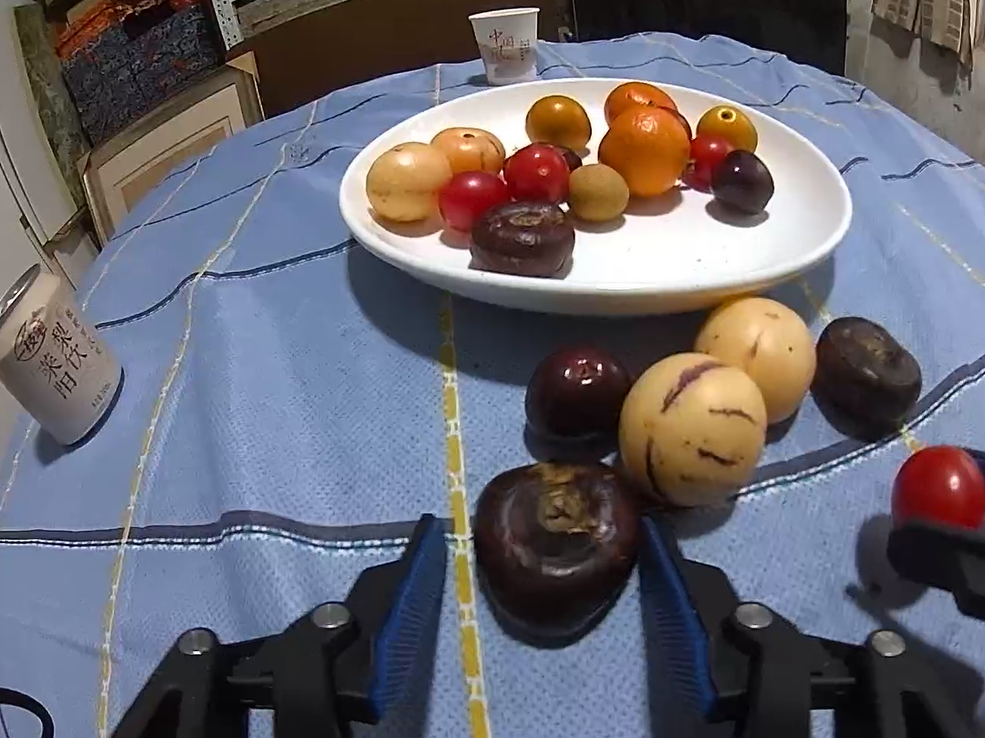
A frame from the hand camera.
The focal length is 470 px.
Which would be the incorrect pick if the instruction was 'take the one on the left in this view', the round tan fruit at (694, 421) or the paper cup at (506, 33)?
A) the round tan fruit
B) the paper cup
A
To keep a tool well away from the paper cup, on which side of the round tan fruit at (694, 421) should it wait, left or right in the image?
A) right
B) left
A
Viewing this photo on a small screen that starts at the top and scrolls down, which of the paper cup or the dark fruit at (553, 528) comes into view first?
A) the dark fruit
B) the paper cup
B
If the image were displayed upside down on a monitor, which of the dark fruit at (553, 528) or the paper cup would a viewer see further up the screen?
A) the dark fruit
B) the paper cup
A
